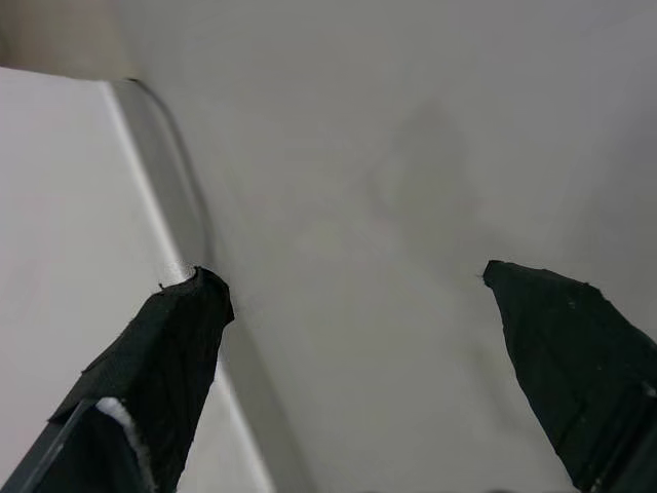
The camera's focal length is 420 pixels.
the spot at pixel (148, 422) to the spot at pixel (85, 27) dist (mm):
1046
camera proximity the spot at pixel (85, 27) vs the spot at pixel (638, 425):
spot at pixel (638, 425)
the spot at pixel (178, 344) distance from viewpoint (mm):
75
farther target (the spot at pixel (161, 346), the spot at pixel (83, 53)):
spot at pixel (83, 53)
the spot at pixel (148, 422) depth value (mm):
65
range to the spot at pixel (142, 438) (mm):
64
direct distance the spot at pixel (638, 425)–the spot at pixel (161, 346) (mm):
74
